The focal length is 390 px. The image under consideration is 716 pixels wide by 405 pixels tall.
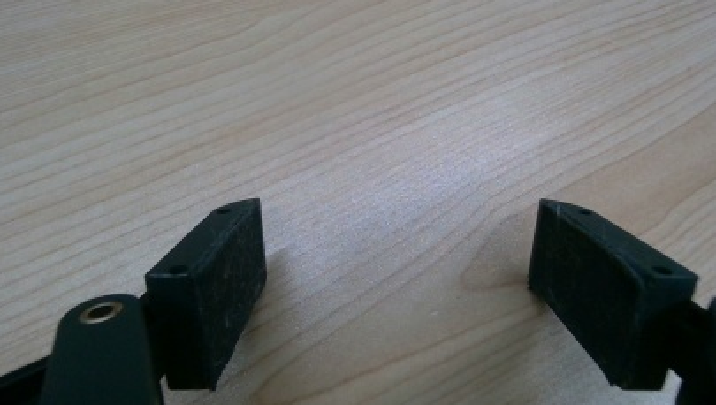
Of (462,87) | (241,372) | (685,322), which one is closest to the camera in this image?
(685,322)

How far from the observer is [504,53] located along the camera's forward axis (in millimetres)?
149

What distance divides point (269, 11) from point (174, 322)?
141 mm

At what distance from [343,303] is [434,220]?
36 millimetres

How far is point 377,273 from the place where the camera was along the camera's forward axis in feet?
0.35

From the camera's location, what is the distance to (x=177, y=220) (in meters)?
0.11

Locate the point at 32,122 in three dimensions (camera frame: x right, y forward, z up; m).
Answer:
(-0.112, 0.132, 0.027)

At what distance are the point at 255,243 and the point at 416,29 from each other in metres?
0.12

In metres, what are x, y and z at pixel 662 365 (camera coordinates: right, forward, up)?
(0.051, 0.063, -0.027)

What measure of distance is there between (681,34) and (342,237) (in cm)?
16.3

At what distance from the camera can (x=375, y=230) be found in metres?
0.11

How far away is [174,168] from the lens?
123 mm

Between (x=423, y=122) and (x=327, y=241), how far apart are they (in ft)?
0.18

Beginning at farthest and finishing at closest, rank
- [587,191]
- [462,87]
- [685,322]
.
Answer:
[462,87], [587,191], [685,322]

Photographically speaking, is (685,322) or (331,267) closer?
(685,322)

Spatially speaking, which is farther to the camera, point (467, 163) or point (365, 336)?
point (467, 163)

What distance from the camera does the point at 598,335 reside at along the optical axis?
70 mm

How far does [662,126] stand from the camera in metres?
0.13

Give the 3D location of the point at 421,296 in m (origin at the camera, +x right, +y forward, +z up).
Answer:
(0.017, 0.103, -0.025)

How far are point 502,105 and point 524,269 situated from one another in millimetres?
61

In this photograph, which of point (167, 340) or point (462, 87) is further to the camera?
point (462, 87)

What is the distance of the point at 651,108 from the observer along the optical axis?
0.14 meters

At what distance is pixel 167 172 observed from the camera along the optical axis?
0.12 m
